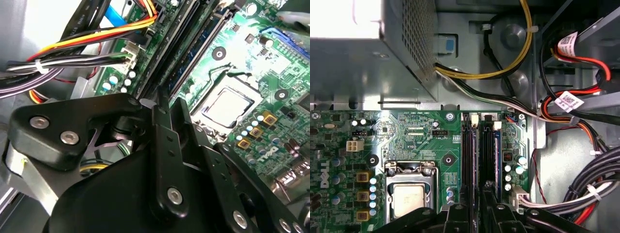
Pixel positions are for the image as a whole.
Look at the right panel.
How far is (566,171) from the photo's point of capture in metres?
0.213

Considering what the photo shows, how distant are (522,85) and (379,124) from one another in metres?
0.154

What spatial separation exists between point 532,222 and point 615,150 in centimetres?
9.3

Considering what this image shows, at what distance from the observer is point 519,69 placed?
0.209m

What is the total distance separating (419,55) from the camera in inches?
4.12

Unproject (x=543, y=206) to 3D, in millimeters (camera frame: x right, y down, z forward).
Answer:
(63, 69, 151)

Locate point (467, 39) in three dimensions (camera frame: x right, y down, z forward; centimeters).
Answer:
(0.2, -8.6, 20.8)

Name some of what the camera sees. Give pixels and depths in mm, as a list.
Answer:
- green motherboard [417,136]: 192 mm
- grey power supply box [368,58]: 68 mm
- processor socket [409,199]: 183 mm

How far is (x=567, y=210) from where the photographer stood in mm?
144

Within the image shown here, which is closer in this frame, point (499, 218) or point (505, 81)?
point (499, 218)

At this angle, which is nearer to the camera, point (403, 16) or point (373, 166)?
point (403, 16)

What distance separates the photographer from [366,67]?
0.256 feet

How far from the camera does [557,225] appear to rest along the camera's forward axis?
0.296ft

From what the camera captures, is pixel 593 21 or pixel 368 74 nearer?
pixel 368 74

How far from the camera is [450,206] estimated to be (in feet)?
0.357

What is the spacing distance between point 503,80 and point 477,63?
0.109 ft

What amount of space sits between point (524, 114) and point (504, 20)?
10.6cm

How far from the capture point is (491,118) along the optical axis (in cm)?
18.7
